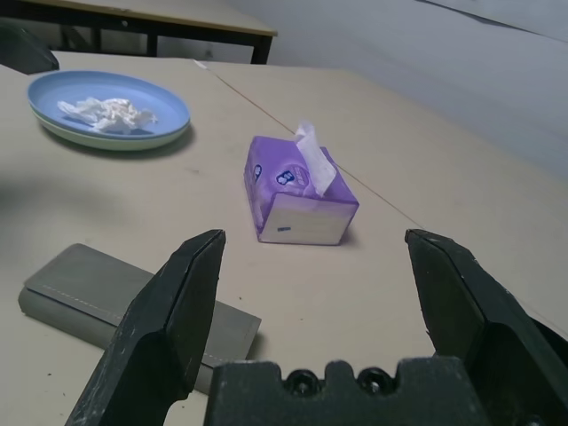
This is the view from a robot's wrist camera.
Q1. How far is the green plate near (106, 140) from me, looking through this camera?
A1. 39 centimetres.

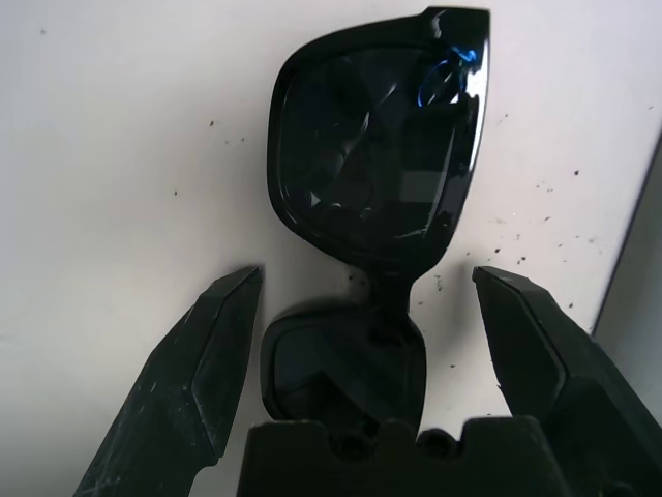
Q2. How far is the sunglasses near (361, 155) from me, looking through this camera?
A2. 10 centimetres.

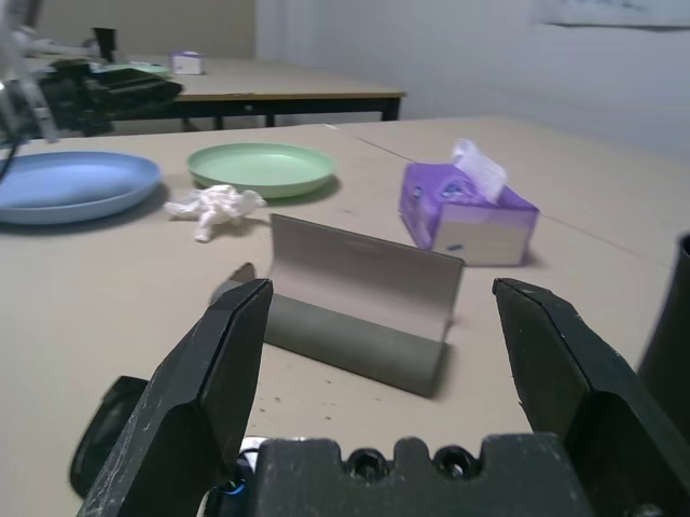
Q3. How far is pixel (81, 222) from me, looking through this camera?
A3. 40 centimetres.

